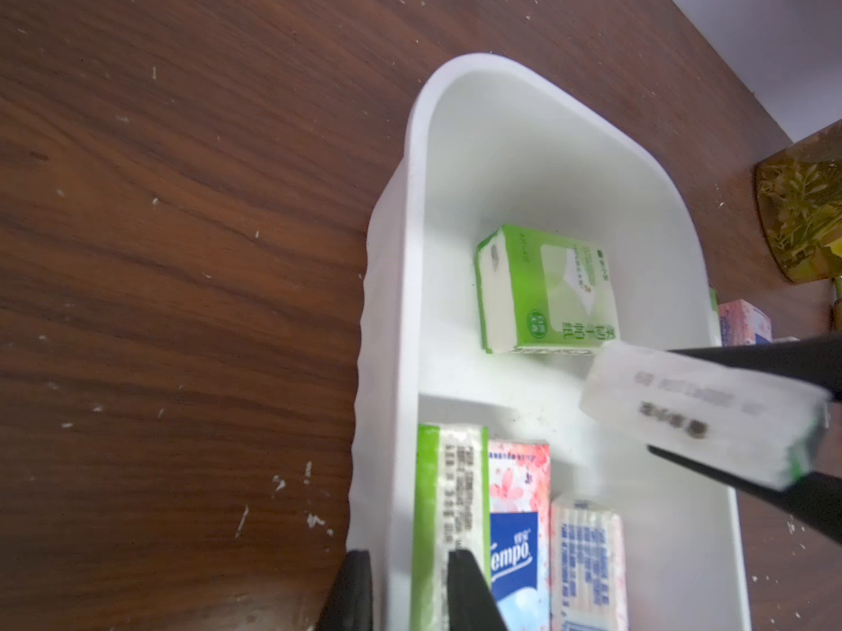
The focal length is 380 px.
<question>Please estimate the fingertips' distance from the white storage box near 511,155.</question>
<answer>156 mm</answer>
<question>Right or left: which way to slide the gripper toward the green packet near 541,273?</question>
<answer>Right</answer>
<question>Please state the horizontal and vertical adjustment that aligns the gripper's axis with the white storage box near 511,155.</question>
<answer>Right 42 mm / up 80 mm</answer>
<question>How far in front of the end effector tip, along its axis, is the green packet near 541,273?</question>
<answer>106 mm</answer>
